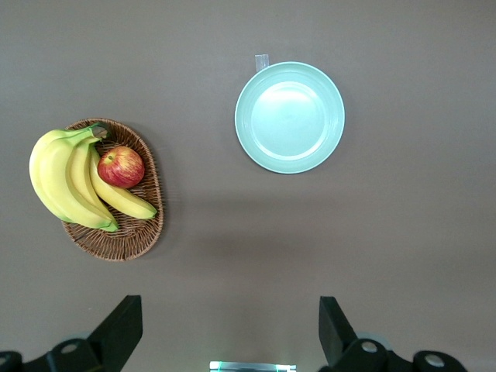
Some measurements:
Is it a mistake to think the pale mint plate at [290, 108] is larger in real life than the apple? No
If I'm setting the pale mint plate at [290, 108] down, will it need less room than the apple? No
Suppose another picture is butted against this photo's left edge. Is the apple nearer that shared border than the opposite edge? Yes
